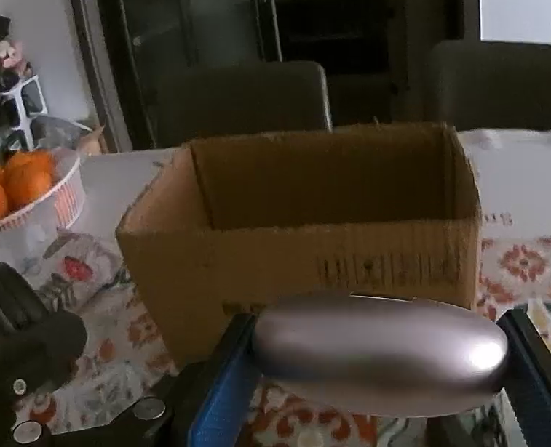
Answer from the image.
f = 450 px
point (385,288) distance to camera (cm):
25.1
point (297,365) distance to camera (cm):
9.5
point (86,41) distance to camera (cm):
166.8
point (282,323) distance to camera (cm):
10.0
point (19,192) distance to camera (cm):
56.7
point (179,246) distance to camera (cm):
27.7
